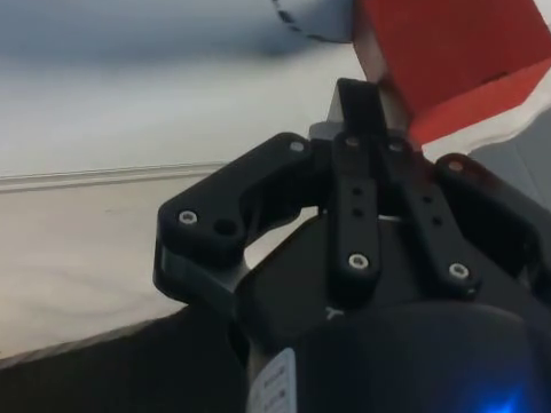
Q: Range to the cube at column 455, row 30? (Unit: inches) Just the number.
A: 8.4
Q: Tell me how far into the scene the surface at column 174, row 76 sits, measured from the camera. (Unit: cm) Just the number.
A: 25.7
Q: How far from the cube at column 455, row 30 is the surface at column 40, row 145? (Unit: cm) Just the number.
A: 16.5
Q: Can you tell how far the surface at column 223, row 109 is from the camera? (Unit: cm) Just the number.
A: 30.6
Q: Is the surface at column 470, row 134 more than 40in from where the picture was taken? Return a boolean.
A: false
